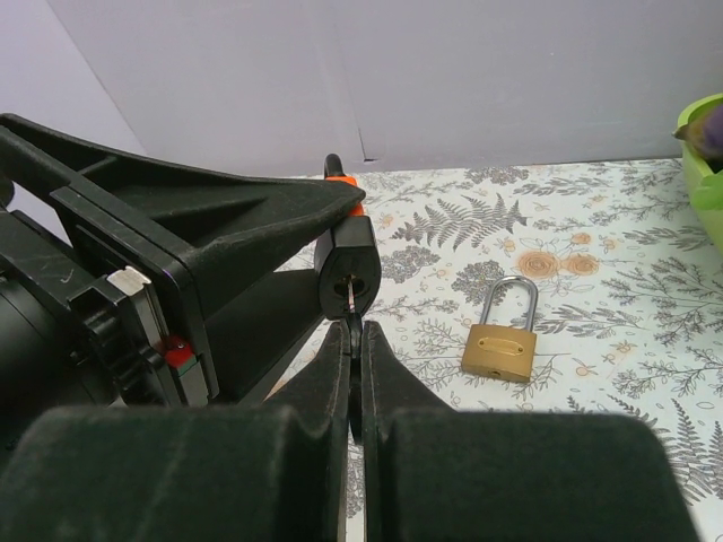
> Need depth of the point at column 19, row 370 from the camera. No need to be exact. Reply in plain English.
From where the picture was taken, the point at column 19, row 370 is about 11 cm away.
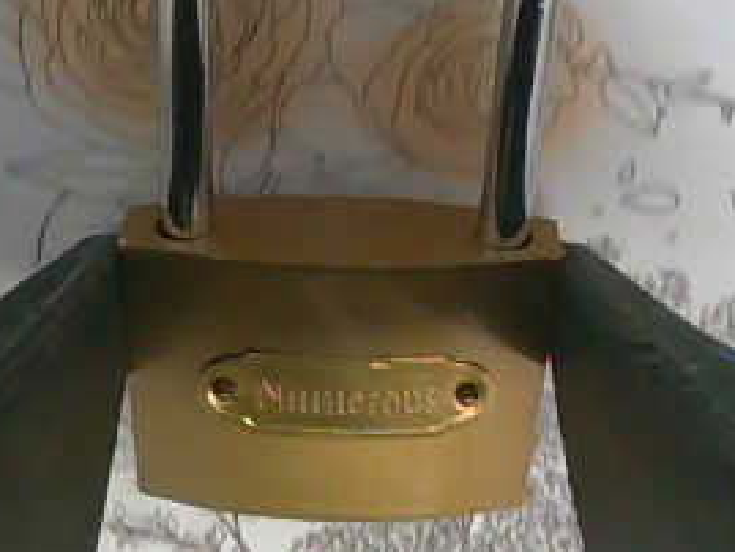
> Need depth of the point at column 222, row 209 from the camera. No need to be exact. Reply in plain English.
From where the picture was taken, the point at column 222, row 209 is about 14 cm away.
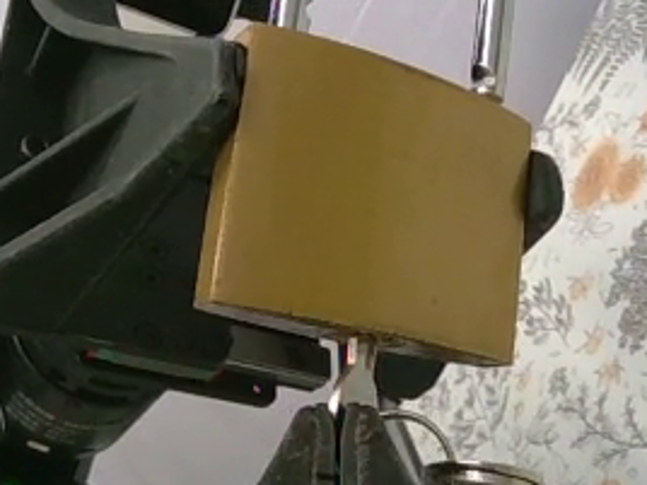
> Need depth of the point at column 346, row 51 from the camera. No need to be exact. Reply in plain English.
From where the picture was taken, the point at column 346, row 51 is about 15 cm away.
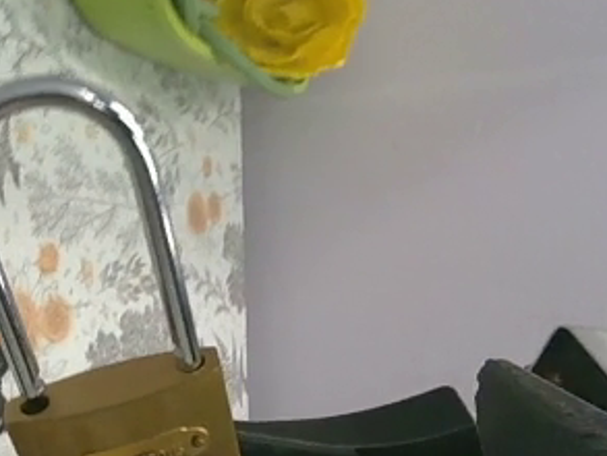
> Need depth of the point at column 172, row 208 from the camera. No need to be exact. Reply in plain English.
From where the picture was taken, the point at column 172, row 208 is about 68 cm away.
